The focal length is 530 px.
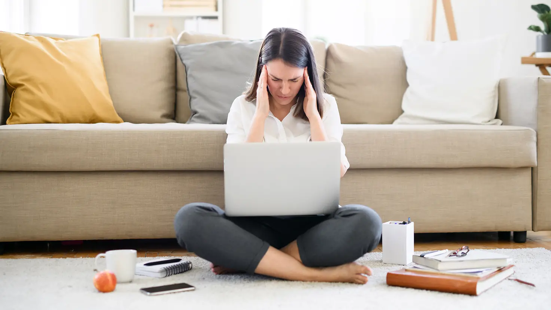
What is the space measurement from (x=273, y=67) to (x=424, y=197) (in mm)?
852

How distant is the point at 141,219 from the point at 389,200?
958 millimetres

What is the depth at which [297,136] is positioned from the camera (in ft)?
6.00

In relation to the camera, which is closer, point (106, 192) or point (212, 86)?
point (106, 192)

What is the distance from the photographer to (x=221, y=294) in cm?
142

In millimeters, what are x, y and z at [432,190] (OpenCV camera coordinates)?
(625, 141, 2104)

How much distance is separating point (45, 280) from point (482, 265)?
1.27 metres

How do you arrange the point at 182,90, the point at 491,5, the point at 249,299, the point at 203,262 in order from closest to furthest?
1. the point at 249,299
2. the point at 203,262
3. the point at 182,90
4. the point at 491,5

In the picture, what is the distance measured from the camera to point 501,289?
57.3 inches

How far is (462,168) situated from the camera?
2123 mm

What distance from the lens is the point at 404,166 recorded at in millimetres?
2072

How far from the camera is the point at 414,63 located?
266 cm

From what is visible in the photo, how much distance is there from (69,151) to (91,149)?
0.08m

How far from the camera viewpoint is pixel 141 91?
102 inches

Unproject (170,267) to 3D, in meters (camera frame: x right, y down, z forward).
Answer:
(-0.32, 0.35, 1.62)

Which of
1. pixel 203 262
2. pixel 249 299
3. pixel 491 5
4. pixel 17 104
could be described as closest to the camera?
pixel 249 299

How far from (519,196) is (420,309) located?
1.09 m

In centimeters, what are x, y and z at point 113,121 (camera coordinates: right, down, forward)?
(-75, -16, 243)

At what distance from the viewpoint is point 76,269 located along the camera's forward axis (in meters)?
1.70

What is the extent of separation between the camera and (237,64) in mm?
2514

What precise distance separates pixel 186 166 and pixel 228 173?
0.61m

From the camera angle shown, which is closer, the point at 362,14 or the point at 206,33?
the point at 206,33

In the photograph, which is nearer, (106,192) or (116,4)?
(106,192)
